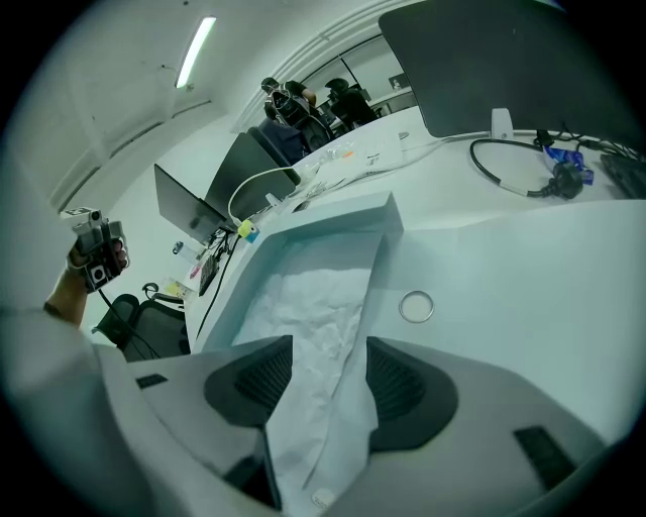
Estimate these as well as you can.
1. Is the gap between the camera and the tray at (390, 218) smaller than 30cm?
Yes.
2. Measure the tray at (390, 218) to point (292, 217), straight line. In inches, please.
Approx. 5.2in.
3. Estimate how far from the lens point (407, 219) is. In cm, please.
Approx. 17.1cm.
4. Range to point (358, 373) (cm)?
Approx. 10.9cm.
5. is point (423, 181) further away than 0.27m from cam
No.
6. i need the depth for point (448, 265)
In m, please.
Approx. 0.116m.
